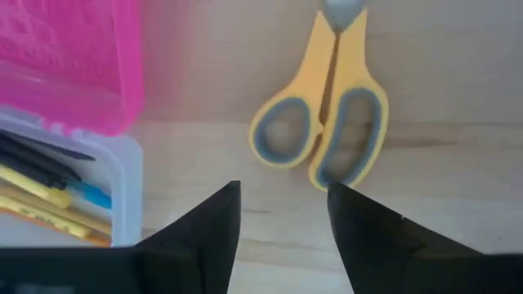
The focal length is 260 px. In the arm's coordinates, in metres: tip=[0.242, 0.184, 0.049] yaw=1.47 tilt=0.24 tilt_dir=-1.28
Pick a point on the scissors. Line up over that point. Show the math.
Scissors: pixel (328, 122)
Where the gripper would land: (299, 137)
Gap right in the image ≈ 0.016 m
Gap up in the image ≈ 0.011 m
Image right, in the arm's axes = (cos(yaw), sin(yaw)) = (cos(1.47), sin(1.47)) = (0.101, 0.995)
Image up, in the arm's axes = (-sin(yaw), cos(yaw)) = (-0.995, 0.101)
Move = gap right × image right + gap up × image up = 0.016 × (0.101, 0.995) + 0.011 × (-0.995, 0.101) = (-0.009, 0.017) m
Target = tip + move = (0.242, 0.184) + (-0.009, 0.017) = (0.233, 0.201) m
Distance to move = √((-0.009)² + 0.017²) = 0.019 m
Lined up already (within 0.02 m)? 0.019 < 0.02, so yes
